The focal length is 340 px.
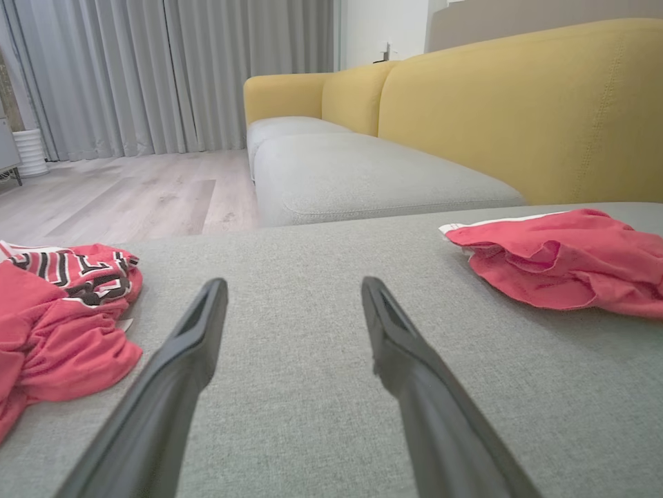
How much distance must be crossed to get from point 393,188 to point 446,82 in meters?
0.614

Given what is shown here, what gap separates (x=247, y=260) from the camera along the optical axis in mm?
369

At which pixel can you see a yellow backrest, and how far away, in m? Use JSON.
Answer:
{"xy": [543, 103], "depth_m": 0.786}

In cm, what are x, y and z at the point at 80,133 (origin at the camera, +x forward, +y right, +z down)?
(316.9, -254.7, -119.0)

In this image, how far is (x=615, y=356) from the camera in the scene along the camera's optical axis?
24.7 cm

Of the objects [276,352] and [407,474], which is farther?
[276,352]

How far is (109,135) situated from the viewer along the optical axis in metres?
3.259

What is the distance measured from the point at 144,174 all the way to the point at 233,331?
2765 mm

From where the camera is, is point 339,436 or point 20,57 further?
point 20,57

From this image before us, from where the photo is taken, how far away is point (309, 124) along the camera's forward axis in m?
2.060

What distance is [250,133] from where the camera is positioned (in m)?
2.368

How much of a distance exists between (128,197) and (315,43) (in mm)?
2575

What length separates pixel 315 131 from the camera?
5.593 feet

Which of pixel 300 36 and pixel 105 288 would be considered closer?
pixel 105 288

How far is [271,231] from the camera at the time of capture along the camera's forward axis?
471 millimetres

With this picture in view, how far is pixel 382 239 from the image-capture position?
0.416m

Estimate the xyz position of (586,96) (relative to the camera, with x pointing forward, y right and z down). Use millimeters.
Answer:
(698, 494, -296)

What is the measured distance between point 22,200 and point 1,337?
2.551m
